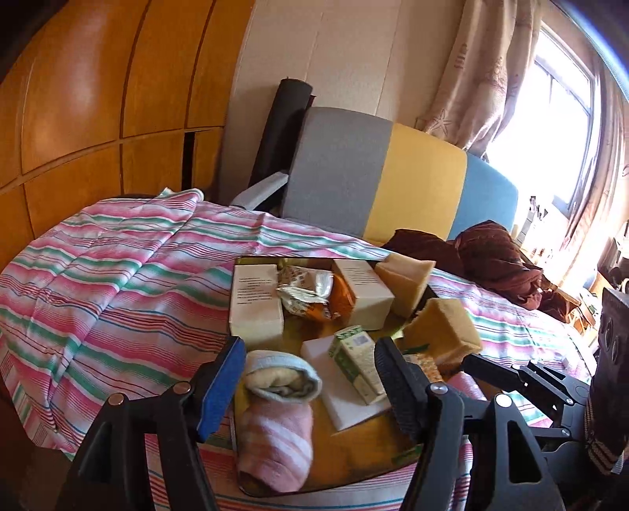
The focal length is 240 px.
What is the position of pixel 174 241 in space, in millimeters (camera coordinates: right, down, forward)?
(-246, -60, 390)

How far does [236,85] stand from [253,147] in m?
0.41

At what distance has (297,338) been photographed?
27.3 cm

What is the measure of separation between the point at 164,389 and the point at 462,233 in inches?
28.25

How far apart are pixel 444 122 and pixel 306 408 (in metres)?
1.29

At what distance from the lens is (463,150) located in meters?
0.90

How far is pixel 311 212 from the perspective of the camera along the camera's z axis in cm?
102.8

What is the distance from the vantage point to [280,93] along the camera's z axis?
918mm

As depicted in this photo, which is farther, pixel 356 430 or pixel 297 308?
pixel 297 308

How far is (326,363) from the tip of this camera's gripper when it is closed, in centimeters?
10.5

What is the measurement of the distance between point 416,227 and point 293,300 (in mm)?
889

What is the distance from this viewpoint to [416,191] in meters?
0.91

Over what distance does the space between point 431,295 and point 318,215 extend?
0.78 meters

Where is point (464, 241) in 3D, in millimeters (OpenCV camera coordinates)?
(419, -89, 552)

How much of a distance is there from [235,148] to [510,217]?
1.55 m

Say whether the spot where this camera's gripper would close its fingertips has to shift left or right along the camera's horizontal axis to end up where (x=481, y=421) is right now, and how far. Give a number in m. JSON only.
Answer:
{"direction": "right", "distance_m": 0.060}

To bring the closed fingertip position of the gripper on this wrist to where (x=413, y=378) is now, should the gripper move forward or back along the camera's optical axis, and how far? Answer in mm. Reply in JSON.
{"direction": "back", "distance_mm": 51}

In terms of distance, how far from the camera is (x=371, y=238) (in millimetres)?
1022

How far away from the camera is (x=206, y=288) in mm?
306

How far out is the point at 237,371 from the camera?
0.10 meters

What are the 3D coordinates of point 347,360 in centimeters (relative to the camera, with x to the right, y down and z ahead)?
(3.4, 7.6, 20.3)

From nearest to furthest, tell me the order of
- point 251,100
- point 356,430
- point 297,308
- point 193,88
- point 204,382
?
point 204,382
point 356,430
point 297,308
point 193,88
point 251,100

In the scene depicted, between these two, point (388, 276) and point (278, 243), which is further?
point (278, 243)

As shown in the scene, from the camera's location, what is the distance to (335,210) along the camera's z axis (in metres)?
1.01

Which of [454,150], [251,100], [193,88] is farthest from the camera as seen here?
[251,100]

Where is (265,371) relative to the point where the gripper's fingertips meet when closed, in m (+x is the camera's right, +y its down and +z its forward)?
(-0.030, 0.033, 0.028)

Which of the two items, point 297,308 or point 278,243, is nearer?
point 297,308
